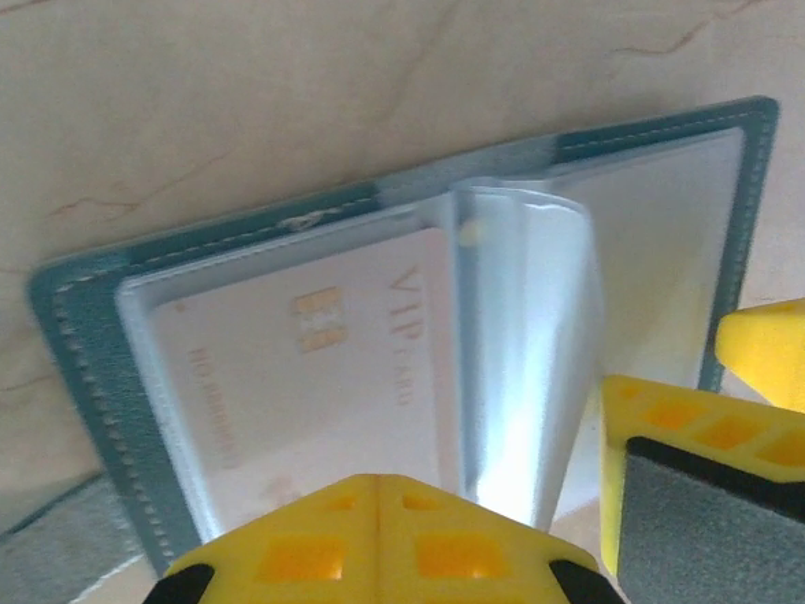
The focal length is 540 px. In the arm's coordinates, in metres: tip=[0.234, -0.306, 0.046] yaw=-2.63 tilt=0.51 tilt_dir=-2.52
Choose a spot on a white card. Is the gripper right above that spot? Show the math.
White card: pixel (310, 373)
Going straight down, the gripper lands at: (331, 443)
Gap right in the image ≈ -0.002 m
Gap up in the image ≈ 0.016 m
Image right, in the arm's axes = (cos(yaw), sin(yaw)) = (cos(-2.63), sin(-2.63)) = (-0.872, -0.490)
Image up, in the arm's axes = (-sin(yaw), cos(yaw)) = (0.490, -0.872)
Move = gap right * image right + gap up * image up = -0.002 * (-0.872, -0.490) + 0.016 * (0.490, -0.872) = (0.010, -0.013) m
Goal = tip + move = (0.234, -0.306) + (0.010, -0.013) = (0.244, -0.319) m
Distance to move = sqrt(0.010^2 + (-0.013)^2) = 0.016 m
Lined up (within 0.02 m)? 0.016 < 0.02, so yes
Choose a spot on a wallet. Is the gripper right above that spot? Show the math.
Wallet: pixel (423, 322)
Going straight down, the gripper lands at: (331, 443)
Gap right in the image ≈ 0.023 m
Gap up in the image ≈ 0.021 m
Image right, in the arm's axes = (cos(yaw), sin(yaw)) = (cos(-2.63), sin(-2.63)) = (-0.872, -0.490)
Image up, in the arm's axes = (-sin(yaw), cos(yaw)) = (0.490, -0.872)
Move = gap right * image right + gap up * image up = 0.023 * (-0.872, -0.490) + 0.021 * (0.490, -0.872) = (-0.010, -0.030) m
Goal = tip + move = (0.234, -0.306) + (-0.010, -0.030) = (0.224, -0.336) m
Distance to move = sqrt((-0.010)^2 + (-0.030)^2) = 0.032 m
Lined up (within 0.02 m)? 0.032 >= 0.02, so no
